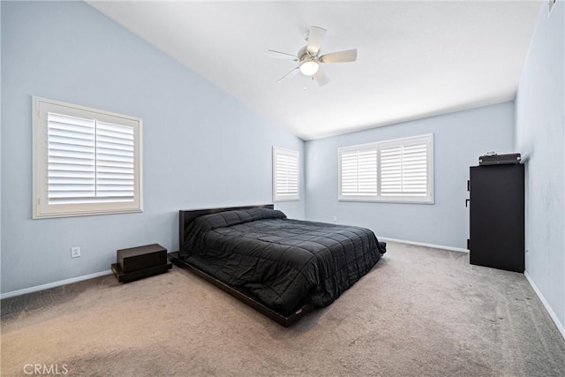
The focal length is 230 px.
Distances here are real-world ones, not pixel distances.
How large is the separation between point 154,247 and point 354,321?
9.12ft

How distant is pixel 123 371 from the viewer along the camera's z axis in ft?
4.68

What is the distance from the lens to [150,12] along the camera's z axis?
2926 millimetres

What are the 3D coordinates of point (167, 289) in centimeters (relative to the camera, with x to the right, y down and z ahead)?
(-132, 116, 262)

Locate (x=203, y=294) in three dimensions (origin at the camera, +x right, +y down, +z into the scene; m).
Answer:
(-0.86, 1.16, 2.49)

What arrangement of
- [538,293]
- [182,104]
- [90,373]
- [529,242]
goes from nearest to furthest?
1. [90,373]
2. [538,293]
3. [529,242]
4. [182,104]

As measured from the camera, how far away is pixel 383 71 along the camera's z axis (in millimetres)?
3254

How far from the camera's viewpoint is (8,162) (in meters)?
2.39

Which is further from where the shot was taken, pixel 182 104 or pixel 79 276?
pixel 182 104

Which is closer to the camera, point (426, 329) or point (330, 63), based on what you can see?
point (426, 329)

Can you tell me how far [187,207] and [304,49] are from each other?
2.93 metres

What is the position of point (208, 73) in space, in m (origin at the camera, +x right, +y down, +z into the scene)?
(-1.28, -1.99, 3.95)

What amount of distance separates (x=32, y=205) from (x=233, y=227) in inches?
89.7

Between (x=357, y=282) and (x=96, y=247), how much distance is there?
3350mm

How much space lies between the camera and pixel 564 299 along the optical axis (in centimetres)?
171

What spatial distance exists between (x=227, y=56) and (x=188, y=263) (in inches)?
122

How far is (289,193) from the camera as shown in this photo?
229 inches

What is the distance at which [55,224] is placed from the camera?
8.76 feet

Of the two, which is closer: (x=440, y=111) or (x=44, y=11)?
(x=44, y=11)

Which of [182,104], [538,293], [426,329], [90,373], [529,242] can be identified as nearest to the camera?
[90,373]

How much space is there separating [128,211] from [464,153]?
17.9ft

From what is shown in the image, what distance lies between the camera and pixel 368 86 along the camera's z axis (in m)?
3.61

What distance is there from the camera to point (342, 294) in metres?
2.46
